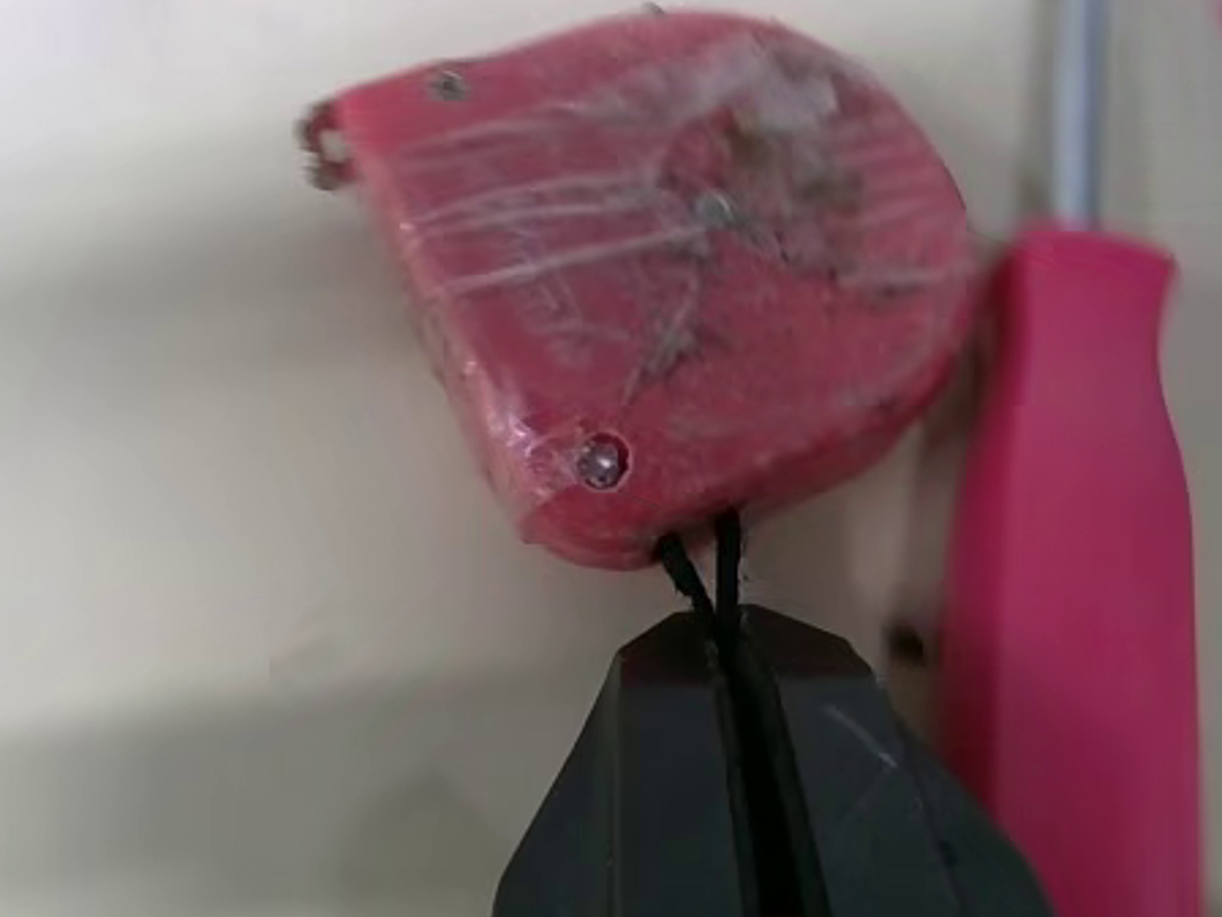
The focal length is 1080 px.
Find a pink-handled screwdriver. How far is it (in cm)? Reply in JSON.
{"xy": [1068, 651], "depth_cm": 9.3}
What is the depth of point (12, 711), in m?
0.095
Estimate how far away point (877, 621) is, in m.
0.106
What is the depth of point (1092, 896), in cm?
8.6
